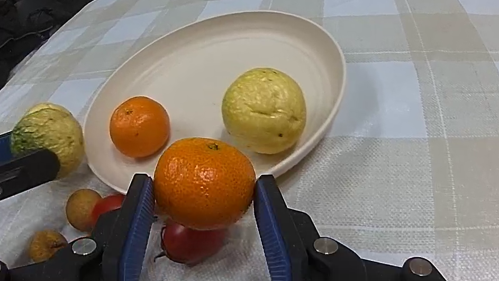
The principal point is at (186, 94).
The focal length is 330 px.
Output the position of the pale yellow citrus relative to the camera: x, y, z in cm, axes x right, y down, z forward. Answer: [3.3, 0.3, 16.9]
